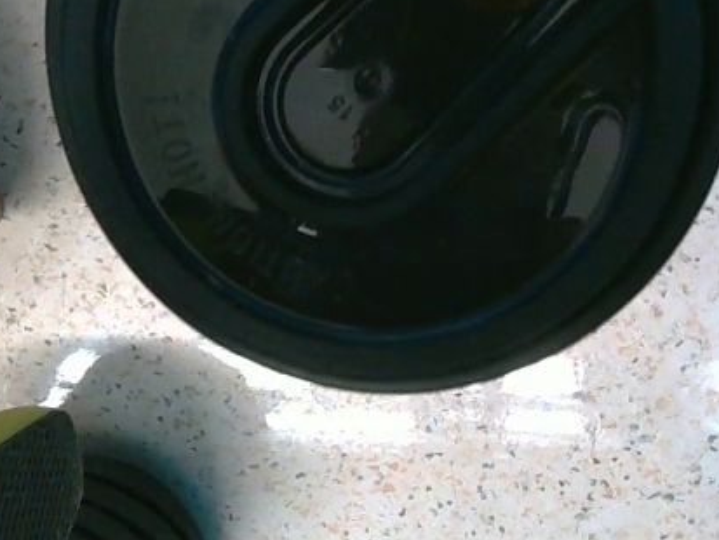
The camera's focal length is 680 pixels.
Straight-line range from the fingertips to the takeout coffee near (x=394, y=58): 0.052 m.
